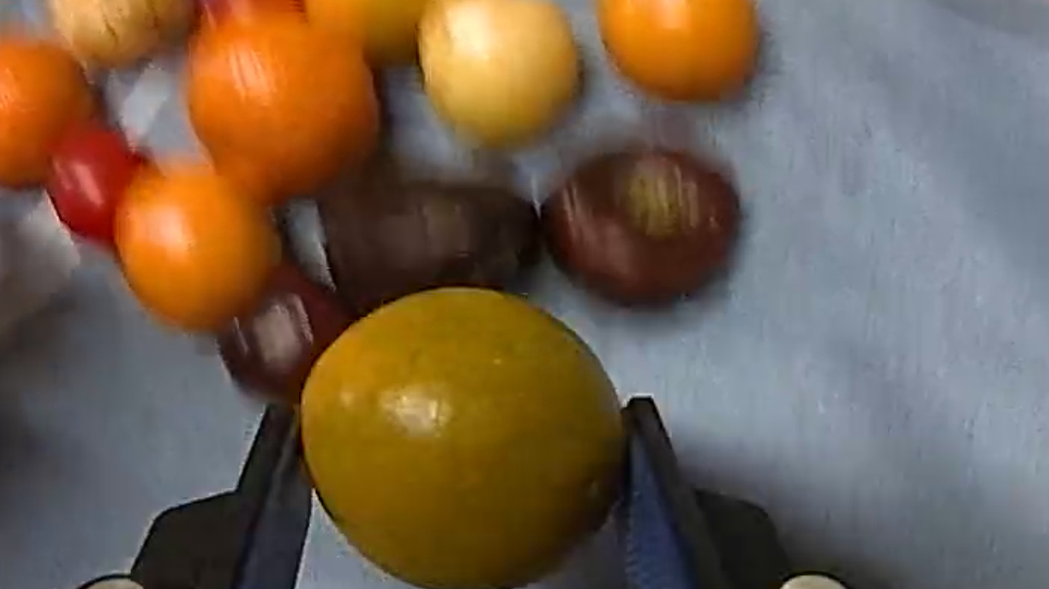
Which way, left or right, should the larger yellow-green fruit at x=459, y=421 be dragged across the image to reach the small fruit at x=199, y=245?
Left.
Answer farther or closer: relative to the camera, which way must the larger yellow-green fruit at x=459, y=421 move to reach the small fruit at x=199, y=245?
Farther.
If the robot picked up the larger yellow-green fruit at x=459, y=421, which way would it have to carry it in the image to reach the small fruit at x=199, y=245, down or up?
Up.
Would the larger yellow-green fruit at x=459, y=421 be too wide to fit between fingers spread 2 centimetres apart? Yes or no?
Yes.
